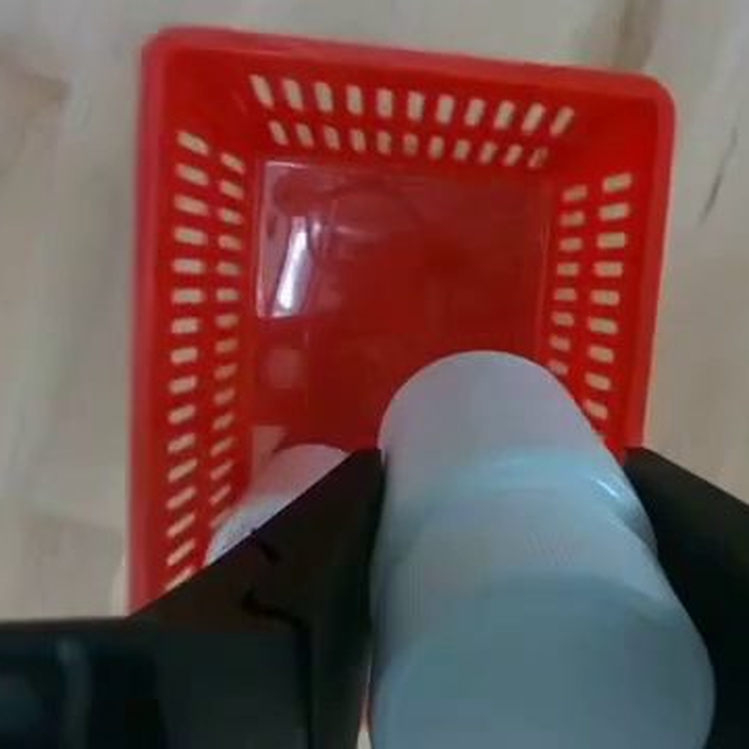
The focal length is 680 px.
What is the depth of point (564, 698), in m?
0.067
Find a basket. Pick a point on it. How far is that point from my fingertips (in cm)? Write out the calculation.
Where the fingertips would meet: at (516, 489), depth ~ 10.9 cm
Basket: at (404, 198), depth ~ 19.8 cm
Forward = object depth - fingertip depth = 19.8 - 10.9 = 8.9 cm
Right of the fingertips ~ -2.4 cm
Down from the fingertips ~ -6.9 cm
Distance = sqrt(forward**2 + right**2 + down**2) = sqrt(8.9**2 + (-2.4)**2 + (-6.9)**2) = 11.5 cm
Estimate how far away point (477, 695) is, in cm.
6.6
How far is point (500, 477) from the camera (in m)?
0.080
